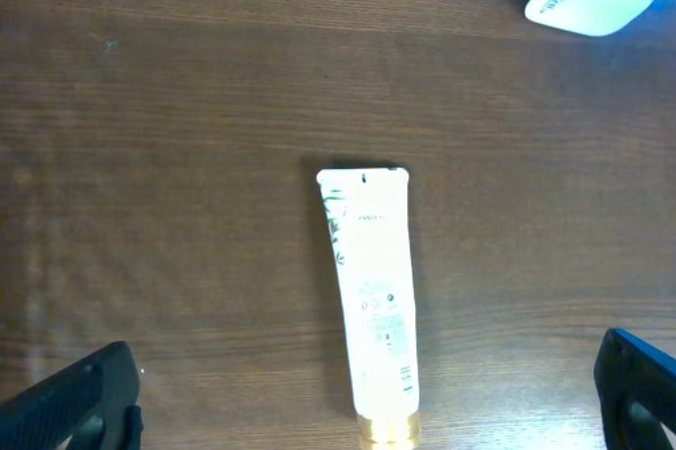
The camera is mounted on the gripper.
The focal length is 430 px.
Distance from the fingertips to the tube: 9.6 inches.
